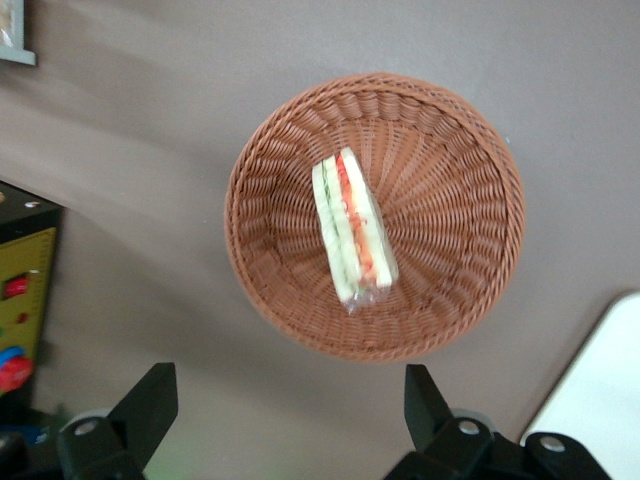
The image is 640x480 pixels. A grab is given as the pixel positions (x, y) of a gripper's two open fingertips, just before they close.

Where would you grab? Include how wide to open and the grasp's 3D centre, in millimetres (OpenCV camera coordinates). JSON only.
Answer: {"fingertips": [[311, 262], [411, 257]], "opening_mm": 88, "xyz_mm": [33, 13, 344]}

